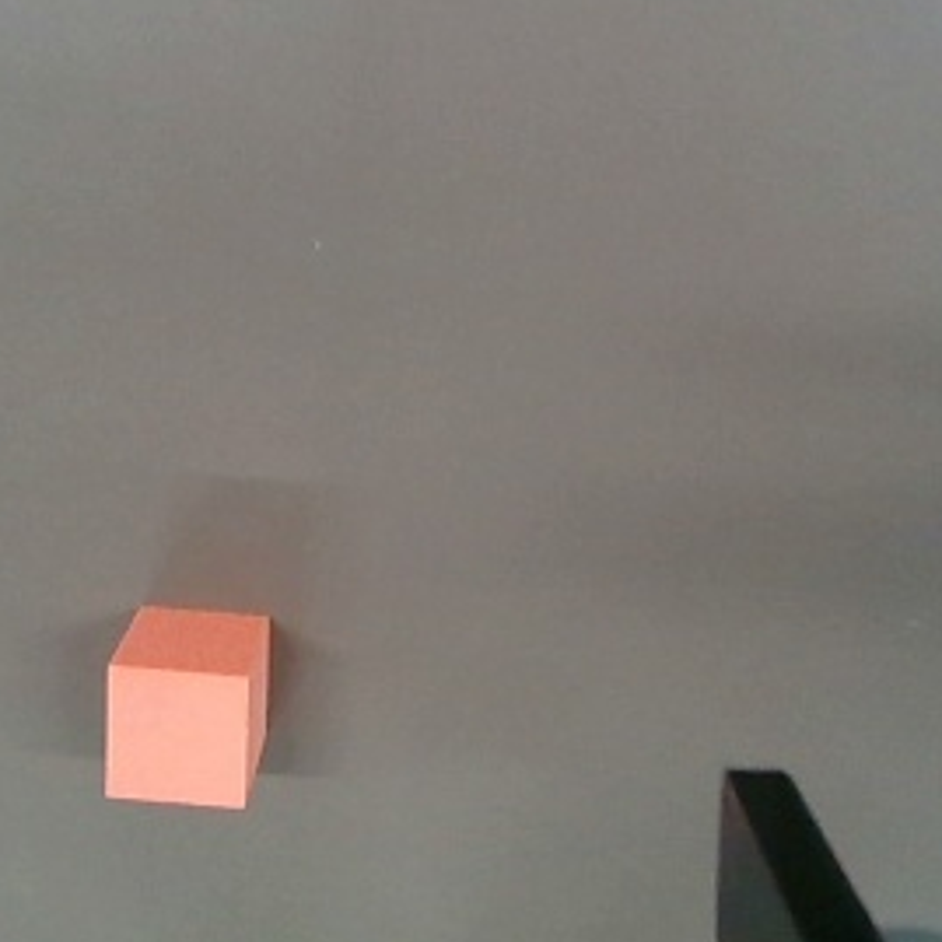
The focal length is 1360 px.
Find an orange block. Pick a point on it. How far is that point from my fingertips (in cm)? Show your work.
Where the fingertips would meet: pixel (332, 792), depth ≈ 16.4 cm
Orange block: pixel (190, 663), depth ≈ 57.9 cm
Forward = object depth - fingertip depth = 57.9 - 16.4 = 41.5 cm
Right of the fingertips ≈ -8.8 cm
Down from the fingertips ≈ 9.6 cm
Distance = sqrt(forward^2 + right^2 + down^2) = sqrt(41.5^2 + (-8.8)^2 + 9.6^2) = 43.5 cm
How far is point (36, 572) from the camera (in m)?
0.619
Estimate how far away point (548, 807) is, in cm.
64.2
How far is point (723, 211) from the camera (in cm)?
57.2
